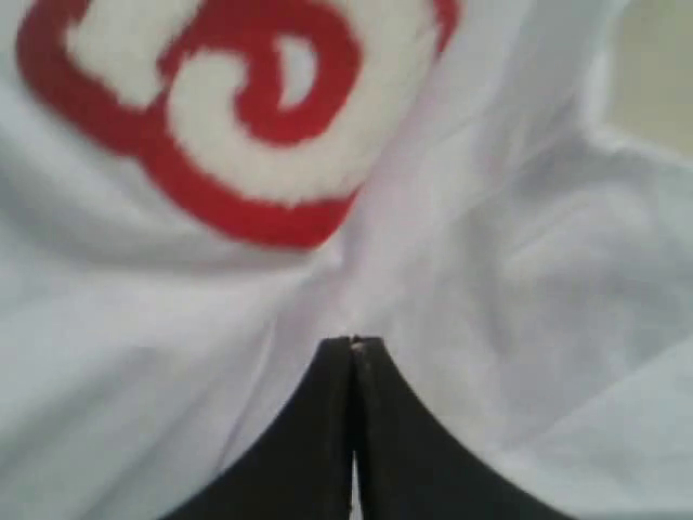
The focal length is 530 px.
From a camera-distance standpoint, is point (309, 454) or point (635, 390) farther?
point (635, 390)

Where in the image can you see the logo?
[249,206]

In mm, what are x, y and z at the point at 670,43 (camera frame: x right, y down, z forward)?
(114, -67, 189)

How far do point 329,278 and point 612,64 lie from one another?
0.122 meters

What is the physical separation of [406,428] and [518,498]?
0.021 m

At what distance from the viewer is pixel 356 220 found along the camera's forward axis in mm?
177

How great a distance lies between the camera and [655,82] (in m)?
0.189

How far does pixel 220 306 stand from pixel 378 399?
3.81 inches

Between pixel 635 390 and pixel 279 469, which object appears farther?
pixel 635 390

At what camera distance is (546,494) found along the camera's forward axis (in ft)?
0.659

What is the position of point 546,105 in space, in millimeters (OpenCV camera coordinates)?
(69, -45, 184)

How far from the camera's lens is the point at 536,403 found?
0.644 feet

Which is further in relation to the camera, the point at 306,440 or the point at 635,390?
the point at 635,390

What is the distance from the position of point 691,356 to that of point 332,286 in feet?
0.475

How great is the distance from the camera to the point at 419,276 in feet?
0.601

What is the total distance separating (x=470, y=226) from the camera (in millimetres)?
184

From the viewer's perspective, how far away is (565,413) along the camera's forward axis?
0.654ft

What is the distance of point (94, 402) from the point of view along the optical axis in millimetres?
169
